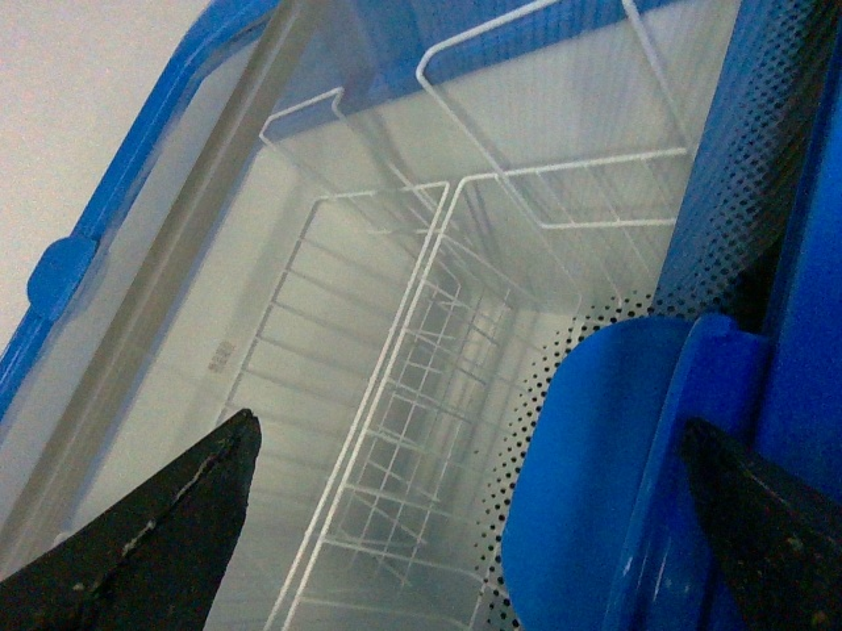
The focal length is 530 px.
The handle at (592, 473) sits on which side of the fingers, left or right? -> right
Operator here: in the gripper camera, should I jog up or down to aim at the handle at (592, 473)? -> down
